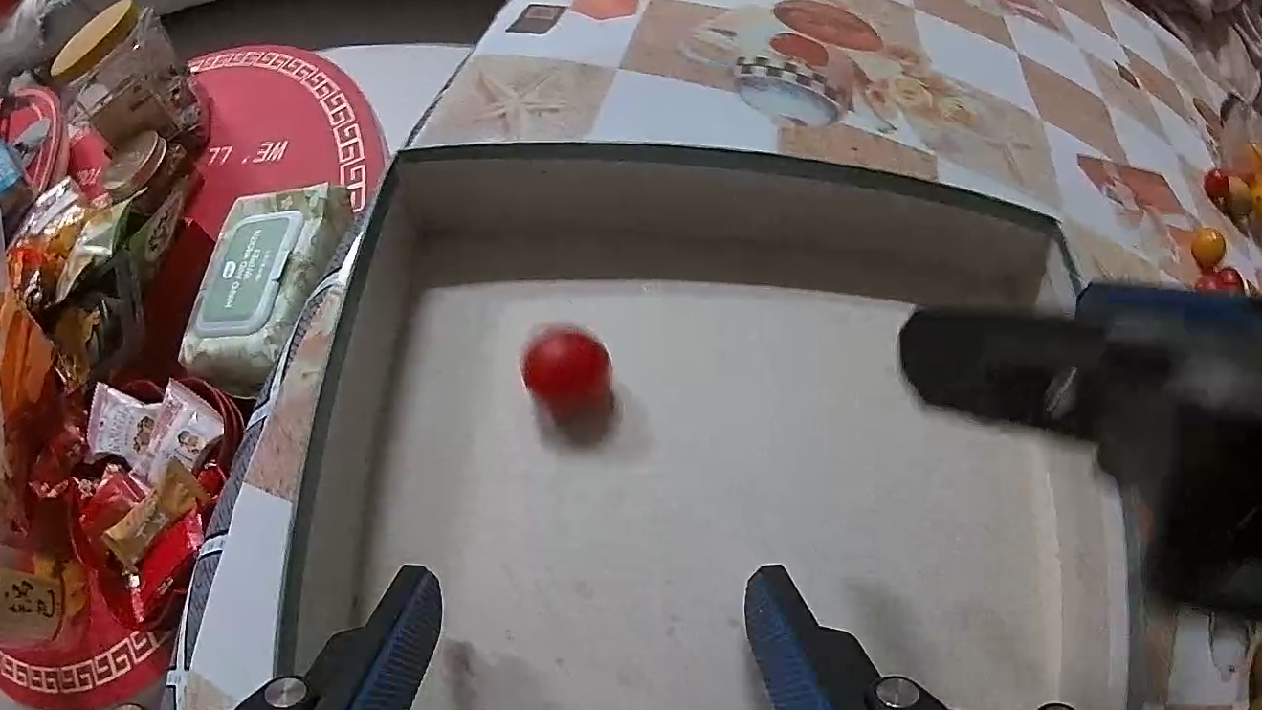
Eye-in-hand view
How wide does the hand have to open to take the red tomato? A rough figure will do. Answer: 2 cm
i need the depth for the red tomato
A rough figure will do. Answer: 14 cm
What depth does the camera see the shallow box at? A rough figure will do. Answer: 15 cm
